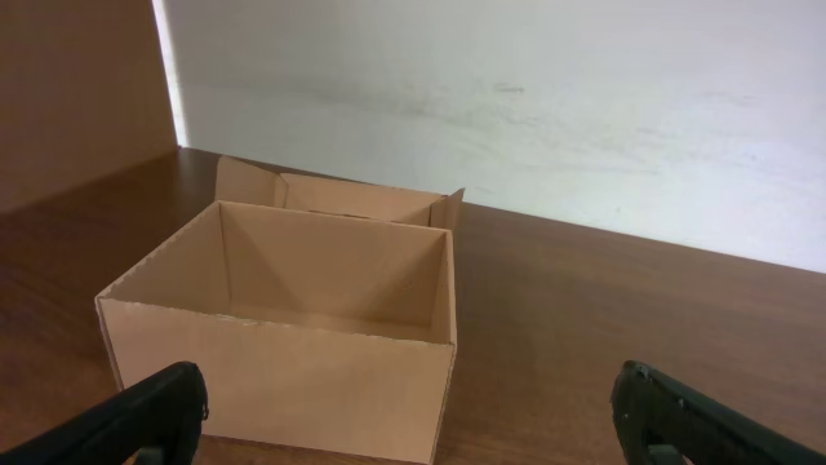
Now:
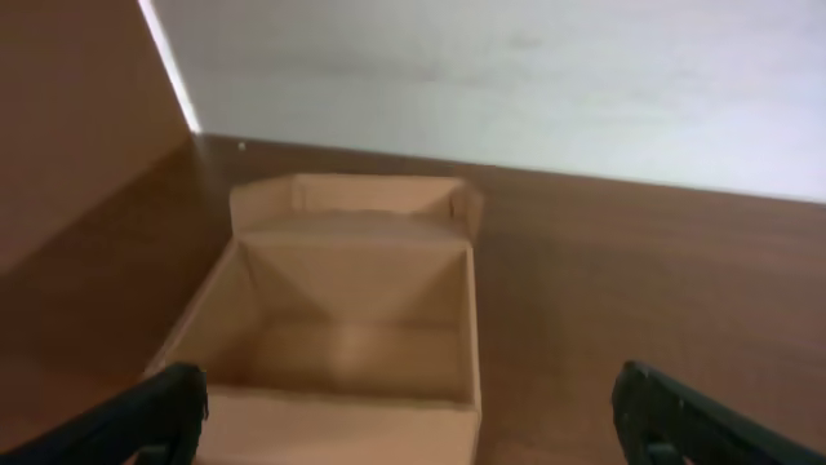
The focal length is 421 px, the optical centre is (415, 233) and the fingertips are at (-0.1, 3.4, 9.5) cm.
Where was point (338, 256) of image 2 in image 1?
[318, 229]
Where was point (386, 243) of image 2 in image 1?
[368, 221]
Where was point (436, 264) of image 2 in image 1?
[414, 249]
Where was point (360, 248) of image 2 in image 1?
[342, 223]
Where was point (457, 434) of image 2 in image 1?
[432, 370]
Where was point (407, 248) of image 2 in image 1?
[388, 227]
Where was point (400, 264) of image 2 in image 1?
[379, 244]
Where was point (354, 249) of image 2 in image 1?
[335, 223]
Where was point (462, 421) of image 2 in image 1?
[438, 354]
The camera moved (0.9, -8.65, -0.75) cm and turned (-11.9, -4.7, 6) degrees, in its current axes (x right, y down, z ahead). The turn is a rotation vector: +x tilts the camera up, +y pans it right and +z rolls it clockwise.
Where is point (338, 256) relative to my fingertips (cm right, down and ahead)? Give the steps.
Match in image 1: (318, 229)
Lens distortion: small
With the camera's turn undone = (318, 229) rotated by (11.9, 4.7, -6) degrees = (348, 150)
Disparity in y = 150 − 256 = -106 px
Pixels from centre = 150 − 233 = -83 px
Depth = (focal length × move down − pixels from centre × move ahead) ÷ disparity = (421 × (-8.65) − (-83) × (-0.75)) ÷ (-106) = (-3641.65 − 62.25) ÷ (-106) = -3703.9 ÷ (-106) = 34.9 cm
Right of the camera = (x − centre x) × depth ÷ focal length = (338 − 415) × 34.9 ÷ 421 = -6.4 cm
Down from the camera = (y − centre y) × depth ÷ focal length = (256 − 233) × 34.9 ÷ 421 = 1.9 cm
Offset = (right, down, depth) − fingertips = (-6.4, 1.9, 34.9) − (-0.1, 3.4, 9.5) = (-6.3, -1.5, 25.4) cm
Between the fingers? no
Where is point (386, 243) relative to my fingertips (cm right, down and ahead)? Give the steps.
Match in image 1: (368, 221)
Lens distortion: small
With the camera's turn undone = (368, 221) rotated by (11.9, 4.7, -6) degrees = (396, 135)
Disparity in y = 135 − 243 = -108 px
Pixels from centre = 135 − 233 = -98 px
Depth = (focal length × move down − pixels from centre × move ahead) ÷ disparity = (421 × (-8.65) − (-98) × (-0.75)) ÷ (-108) = (-3641.65 − 73.5) ÷ (-108) = -3715.15 ÷ (-108) = 34.4 cm
Right of the camera = (x − centre x) × depth ÷ focal length = (386 − 415) × 34.4 ÷ 421 = -2.4 cm
Down from the camera = (y − centre y) × depth ÷ focal length = (243 − 233) × 34.4 ÷ 421 = 0.8 cm
Offset = (right, down, depth) − fingertips = (-2.4, 0.8, 34.4) − (-0.1, 3.4, 9.5) = (-2.3, -2.6, 24.9) cm
Between the fingers? no
